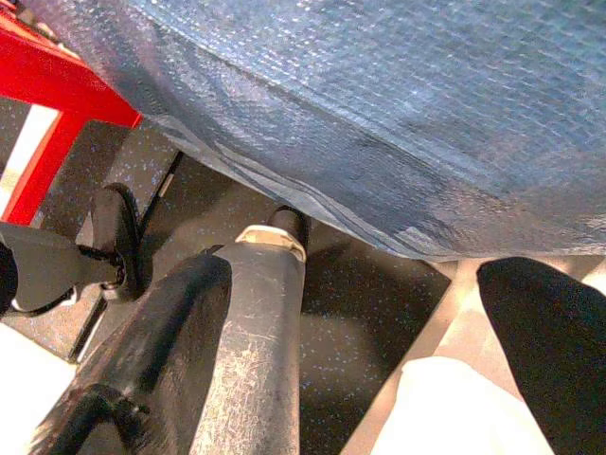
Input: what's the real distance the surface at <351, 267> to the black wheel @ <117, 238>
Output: 36.8cm
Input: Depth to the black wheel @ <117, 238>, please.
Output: 58.7cm
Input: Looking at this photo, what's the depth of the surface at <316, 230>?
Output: 61.1cm
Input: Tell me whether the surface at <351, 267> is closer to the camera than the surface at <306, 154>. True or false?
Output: False
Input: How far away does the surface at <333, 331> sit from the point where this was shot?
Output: 64.0cm
